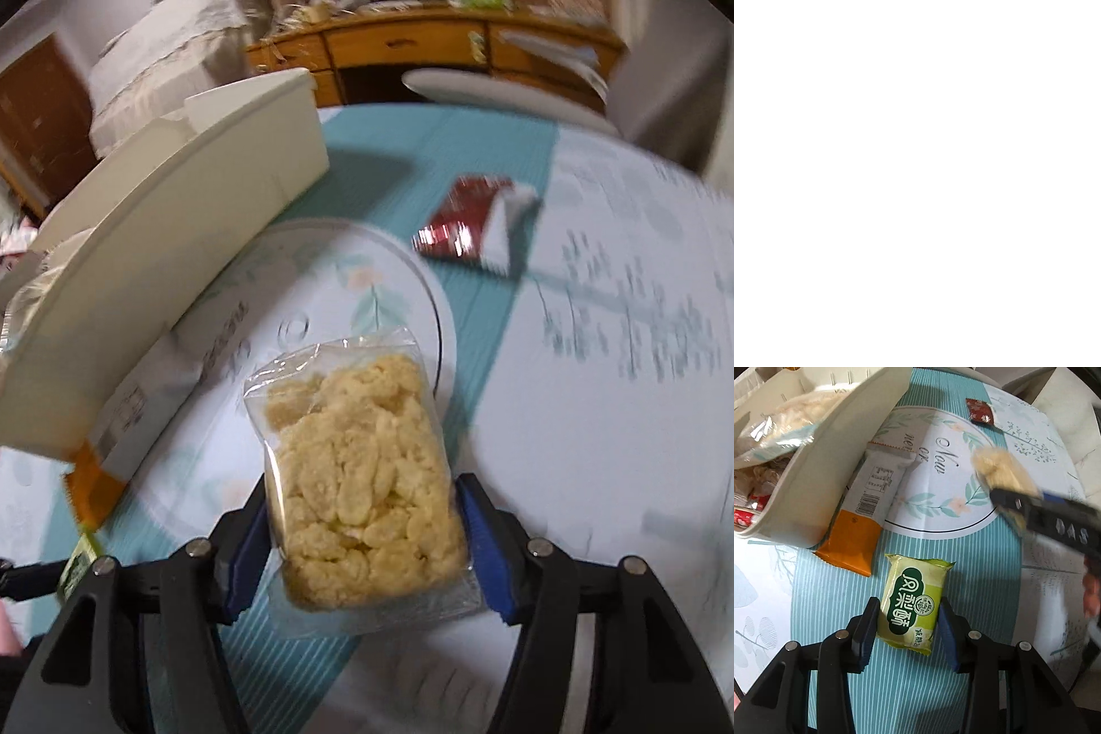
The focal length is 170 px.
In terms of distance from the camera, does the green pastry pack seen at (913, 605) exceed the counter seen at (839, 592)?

No.

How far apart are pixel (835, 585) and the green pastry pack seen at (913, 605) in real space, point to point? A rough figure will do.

3in.

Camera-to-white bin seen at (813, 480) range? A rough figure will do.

3in.

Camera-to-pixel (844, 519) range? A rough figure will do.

5in.

